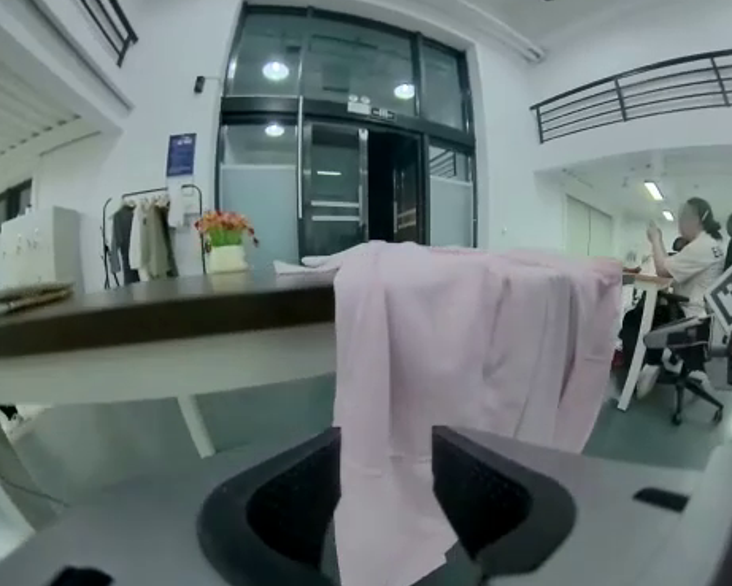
Of pixel <434, 227> and the flowerpot at <226, 243>, the camera is farther from pixel <434, 227>.
Looking through the camera, pixel <359, 89> is about 2.74m away.
The distance between the lens and pixel <462, 212> is 3.43m.
In camera coordinates, pixel <531, 216> has a depth of 3.46m.
Looking at pixel <213, 259> and pixel <470, 164>, the camera sits closer to pixel <213, 259>.
From the lens, pixel <520, 246> is about 3.45m away.
